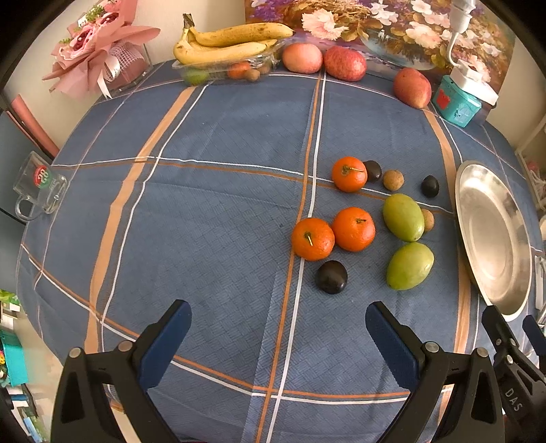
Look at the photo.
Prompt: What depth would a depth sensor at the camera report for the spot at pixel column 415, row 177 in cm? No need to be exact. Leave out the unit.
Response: 21

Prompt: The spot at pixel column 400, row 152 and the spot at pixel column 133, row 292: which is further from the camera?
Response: spot at pixel column 400, row 152

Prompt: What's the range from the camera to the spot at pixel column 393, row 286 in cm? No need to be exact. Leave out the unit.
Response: 16

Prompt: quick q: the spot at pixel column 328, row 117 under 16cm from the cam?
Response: no

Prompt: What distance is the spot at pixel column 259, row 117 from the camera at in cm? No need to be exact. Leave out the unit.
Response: 25

